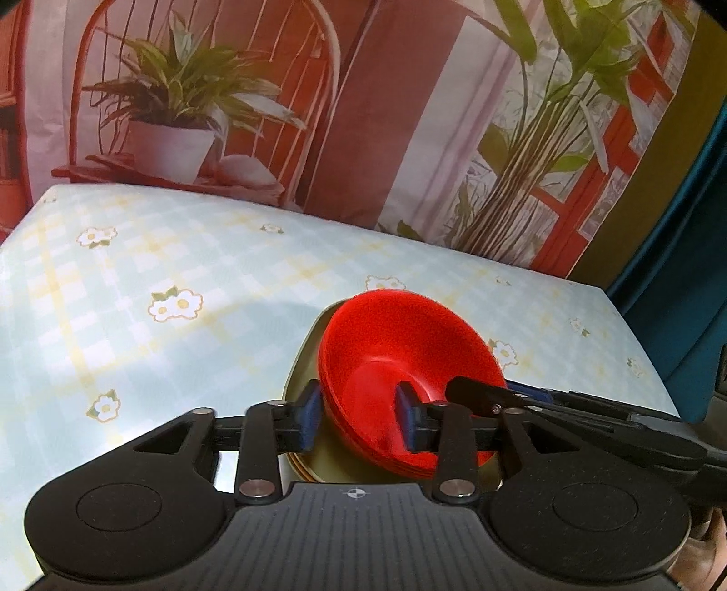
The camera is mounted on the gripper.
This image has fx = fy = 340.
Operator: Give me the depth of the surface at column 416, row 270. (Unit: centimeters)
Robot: The camera is 37.1cm from the surface at column 416, row 270.
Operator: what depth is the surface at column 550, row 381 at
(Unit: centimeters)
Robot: Roughly 31.7cm from the viewpoint.
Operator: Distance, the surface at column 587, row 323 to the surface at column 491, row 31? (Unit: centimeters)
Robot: The distance is about 42.6cm.
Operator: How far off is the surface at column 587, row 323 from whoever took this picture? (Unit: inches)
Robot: 17.0in or so.
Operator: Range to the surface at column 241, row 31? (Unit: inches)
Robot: About 11.0in from the camera.
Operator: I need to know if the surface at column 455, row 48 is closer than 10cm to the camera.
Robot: nope
